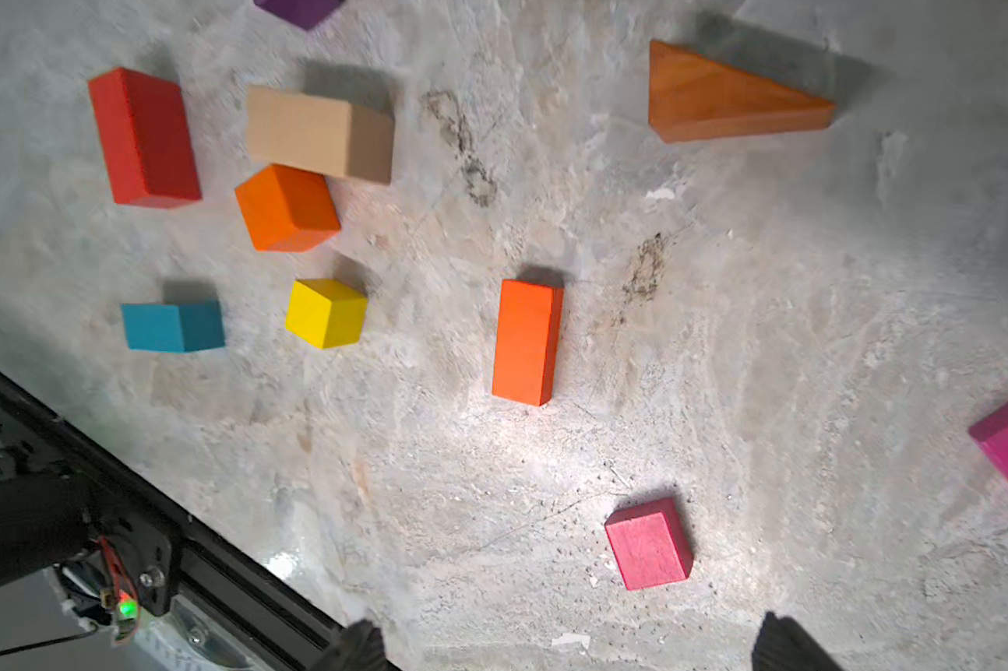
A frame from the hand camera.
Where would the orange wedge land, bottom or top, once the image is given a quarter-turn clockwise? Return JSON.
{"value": "bottom"}

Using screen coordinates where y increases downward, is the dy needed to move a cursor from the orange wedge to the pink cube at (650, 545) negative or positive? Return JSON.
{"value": "positive"}

